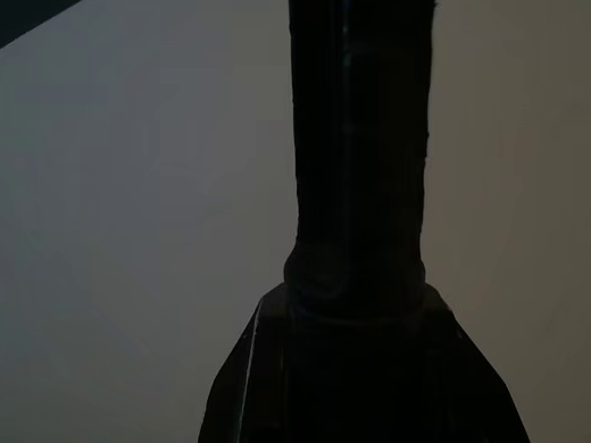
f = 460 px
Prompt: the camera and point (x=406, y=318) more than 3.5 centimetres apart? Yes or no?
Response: Yes.

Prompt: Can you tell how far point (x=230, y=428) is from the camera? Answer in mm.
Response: 64 millimetres.

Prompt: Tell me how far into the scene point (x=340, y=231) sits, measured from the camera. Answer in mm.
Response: 62 millimetres.

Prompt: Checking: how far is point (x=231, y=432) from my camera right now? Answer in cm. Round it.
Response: 6 centimetres.

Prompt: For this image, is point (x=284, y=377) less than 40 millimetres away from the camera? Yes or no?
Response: No.

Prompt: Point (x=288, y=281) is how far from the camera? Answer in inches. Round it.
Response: 3 inches.

